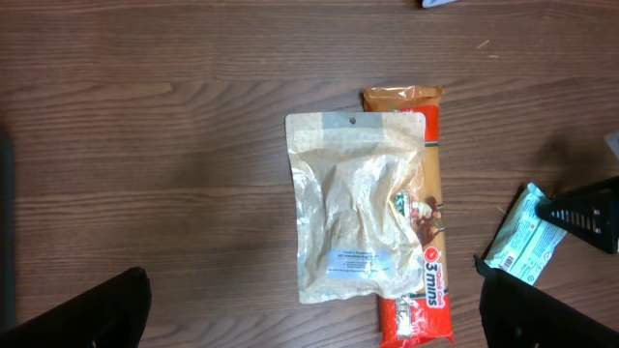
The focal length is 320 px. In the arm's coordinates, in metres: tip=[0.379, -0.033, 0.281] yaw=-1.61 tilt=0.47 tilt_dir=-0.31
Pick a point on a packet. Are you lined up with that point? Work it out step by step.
Packet: pixel (355, 150)
Where the gripper would land: (278, 200)
Offset right in the picture ≈ 0.090 m
Offset up in the picture ≈ 0.061 m
Picture right, in the arm's axes = (cos(yaw), sin(yaw)) = (cos(-1.61), sin(-1.61)) = (-0.039, -0.999)
Picture up, in the arm's axes = (-sin(yaw), cos(yaw)) = (0.999, -0.039)
Move = offset right · picture right + offset up · picture up = 0.090 · (-0.039, -0.999) + 0.061 · (0.999, -0.039) = (0.057, -0.092) m
New position = tip + move = (0.379, -0.033) + (0.057, -0.092) = (0.436, -0.125) m
Distance to move = √(0.057² + (-0.092)²) = 0.108 m
Lined up (within 0.02 m)? 0.108 ≥ 0.02, so no
